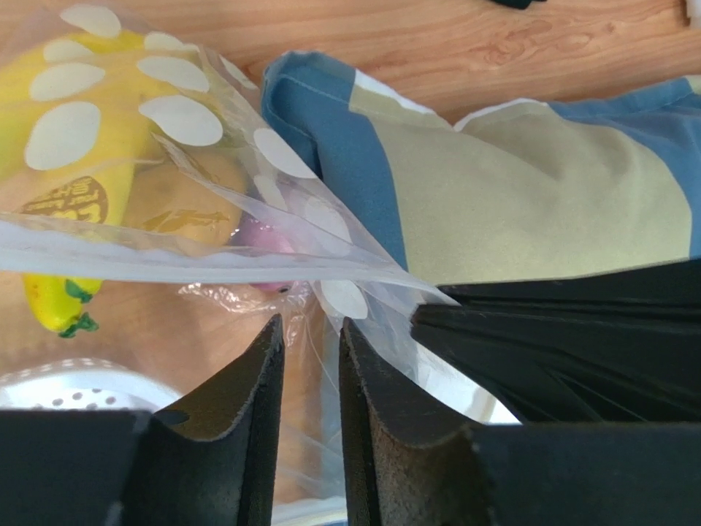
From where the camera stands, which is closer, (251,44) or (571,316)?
(571,316)

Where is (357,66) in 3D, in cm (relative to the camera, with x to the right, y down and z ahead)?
(0.4, -14.6, 35.3)

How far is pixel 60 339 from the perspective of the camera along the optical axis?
0.286 meters

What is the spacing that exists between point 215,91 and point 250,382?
5.48 inches

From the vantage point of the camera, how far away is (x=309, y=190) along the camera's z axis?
165mm

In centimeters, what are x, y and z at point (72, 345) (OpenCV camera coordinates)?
(-17.9, 5.3, 29.0)

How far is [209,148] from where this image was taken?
0.523 feet

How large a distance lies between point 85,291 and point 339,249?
0.342 ft

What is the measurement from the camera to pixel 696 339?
3.49 inches

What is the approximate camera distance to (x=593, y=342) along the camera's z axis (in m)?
0.100

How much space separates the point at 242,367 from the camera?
9.9cm

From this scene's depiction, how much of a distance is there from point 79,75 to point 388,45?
0.247m

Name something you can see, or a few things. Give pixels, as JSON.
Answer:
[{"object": "purplish-pink toy onion", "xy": [263, 235]}]

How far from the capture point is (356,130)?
0.261 m

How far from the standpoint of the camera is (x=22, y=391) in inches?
10.68

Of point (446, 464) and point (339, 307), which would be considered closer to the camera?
point (446, 464)

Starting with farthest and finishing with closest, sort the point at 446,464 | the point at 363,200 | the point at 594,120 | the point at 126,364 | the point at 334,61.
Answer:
the point at 594,120 → the point at 126,364 → the point at 334,61 → the point at 363,200 → the point at 446,464

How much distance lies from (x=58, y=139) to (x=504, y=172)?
0.753 ft
